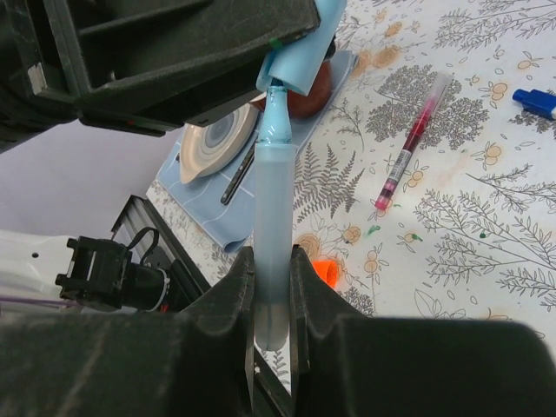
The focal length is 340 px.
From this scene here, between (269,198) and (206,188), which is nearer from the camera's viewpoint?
(269,198)

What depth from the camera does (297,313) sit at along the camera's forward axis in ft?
0.266

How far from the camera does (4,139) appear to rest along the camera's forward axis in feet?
0.576

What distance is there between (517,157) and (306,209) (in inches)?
7.90

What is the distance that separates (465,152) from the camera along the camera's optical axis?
0.928 feet

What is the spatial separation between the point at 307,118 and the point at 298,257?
0.338m

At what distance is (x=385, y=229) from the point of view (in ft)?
1.007

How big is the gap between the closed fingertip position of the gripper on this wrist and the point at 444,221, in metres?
0.184

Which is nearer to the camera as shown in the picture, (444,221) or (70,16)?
(70,16)

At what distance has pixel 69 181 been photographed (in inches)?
26.34

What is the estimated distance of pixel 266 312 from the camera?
0.411ft

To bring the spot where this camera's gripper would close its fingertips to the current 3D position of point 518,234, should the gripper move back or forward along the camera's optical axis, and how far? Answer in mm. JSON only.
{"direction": "forward", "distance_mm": 86}

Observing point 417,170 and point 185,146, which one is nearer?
point 417,170

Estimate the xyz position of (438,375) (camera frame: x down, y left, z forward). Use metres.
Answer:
(0.015, -0.015, 0.031)

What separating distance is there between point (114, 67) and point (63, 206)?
2.200 ft

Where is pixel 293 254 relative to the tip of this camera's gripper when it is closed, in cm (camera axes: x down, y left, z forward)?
(-0.3, -0.7, -1.6)

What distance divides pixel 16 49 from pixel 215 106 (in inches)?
3.19

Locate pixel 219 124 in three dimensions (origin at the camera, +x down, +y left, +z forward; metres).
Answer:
(-0.148, 0.100, 0.576)

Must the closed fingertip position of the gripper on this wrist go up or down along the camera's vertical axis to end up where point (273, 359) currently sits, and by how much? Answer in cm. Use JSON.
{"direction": "down", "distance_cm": 12.7}

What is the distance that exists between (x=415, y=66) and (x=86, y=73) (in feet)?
1.092

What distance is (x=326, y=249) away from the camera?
34.4 centimetres

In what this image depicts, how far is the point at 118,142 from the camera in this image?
0.689 m

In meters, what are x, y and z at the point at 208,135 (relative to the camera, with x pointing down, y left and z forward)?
(-0.132, 0.120, 0.588)

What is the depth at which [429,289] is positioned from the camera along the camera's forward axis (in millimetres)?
262

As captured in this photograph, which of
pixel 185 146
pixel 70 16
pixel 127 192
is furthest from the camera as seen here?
pixel 127 192

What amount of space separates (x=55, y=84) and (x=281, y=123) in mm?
78

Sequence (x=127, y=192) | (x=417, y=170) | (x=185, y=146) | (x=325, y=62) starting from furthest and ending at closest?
(x=127, y=192) → (x=185, y=146) → (x=325, y=62) → (x=417, y=170)
